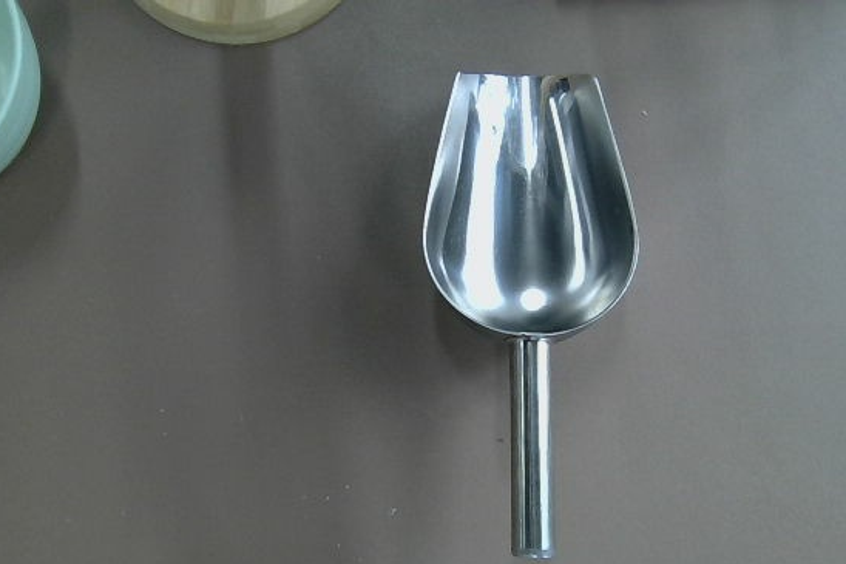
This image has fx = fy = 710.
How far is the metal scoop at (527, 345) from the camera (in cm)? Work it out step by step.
True size ~ 23.4 cm
Endpoints: (523, 555), (534, 76)
Size in pixels = sqrt((534 - 523)**2 + (555 - 76)**2) = 479 px
Depth = focal length * true size / size in pixels = 710 * 23.4 / 479 = 34.7 cm
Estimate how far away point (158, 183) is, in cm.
36.9
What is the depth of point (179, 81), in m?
0.37
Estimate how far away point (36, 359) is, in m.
0.36
